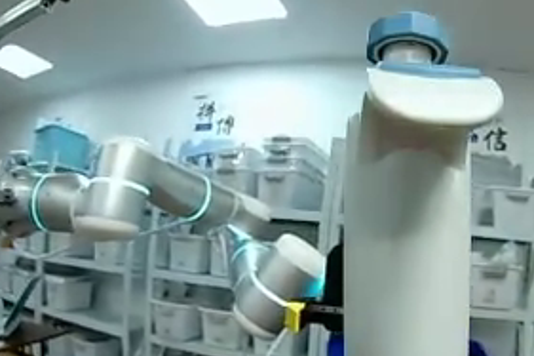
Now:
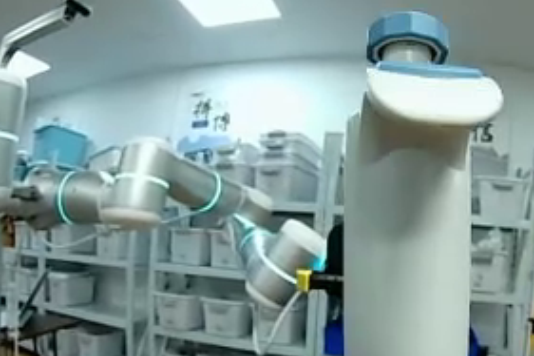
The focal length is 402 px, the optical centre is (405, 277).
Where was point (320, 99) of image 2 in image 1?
[328, 104]
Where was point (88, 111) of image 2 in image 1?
[90, 111]
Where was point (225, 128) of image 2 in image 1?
[228, 132]
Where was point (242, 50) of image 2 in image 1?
[248, 51]
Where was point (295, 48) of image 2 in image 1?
[302, 50]
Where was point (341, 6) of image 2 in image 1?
[350, 7]
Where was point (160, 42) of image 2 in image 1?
[164, 42]
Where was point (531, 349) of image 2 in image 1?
out of view
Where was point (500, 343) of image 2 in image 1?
out of view
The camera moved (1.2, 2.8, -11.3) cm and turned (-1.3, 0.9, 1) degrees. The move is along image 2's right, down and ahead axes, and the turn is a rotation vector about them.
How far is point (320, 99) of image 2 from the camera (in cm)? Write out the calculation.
Match in image 1: (328, 104)
Lens distortion: too large to triangulate
Depth by eye ~ 271.6 cm
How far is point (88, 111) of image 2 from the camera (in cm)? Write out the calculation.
Match in image 1: (90, 111)
Lens distortion: too large to triangulate
Depth by eye ~ 275.2 cm
